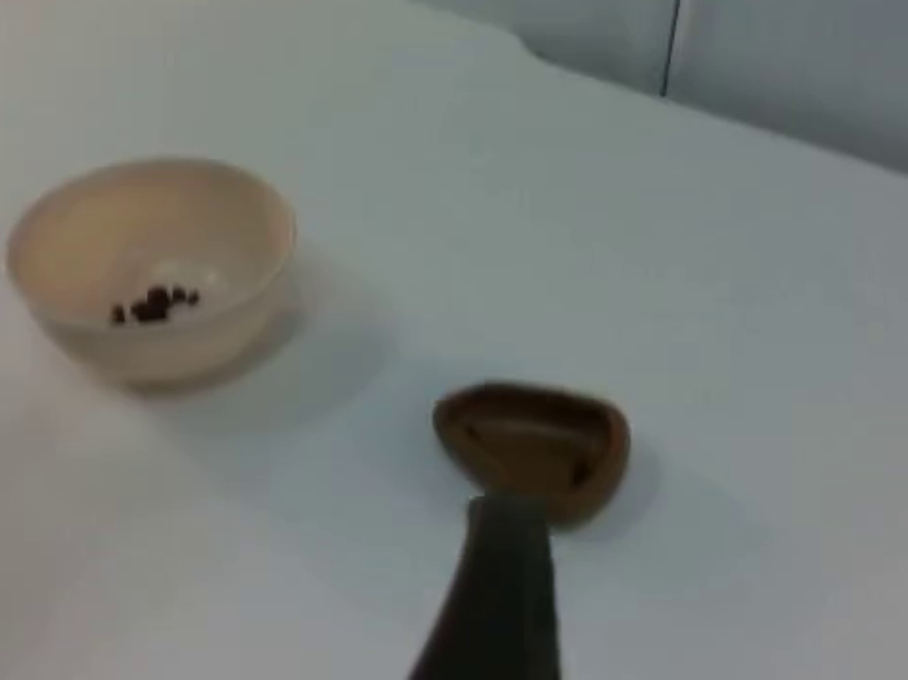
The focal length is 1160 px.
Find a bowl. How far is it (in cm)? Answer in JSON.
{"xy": [150, 263], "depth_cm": 66.5}
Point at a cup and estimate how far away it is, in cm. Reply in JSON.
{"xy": [533, 447], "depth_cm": 55.9}
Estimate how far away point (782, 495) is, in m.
0.553
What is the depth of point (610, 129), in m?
0.809
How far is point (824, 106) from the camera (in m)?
0.811
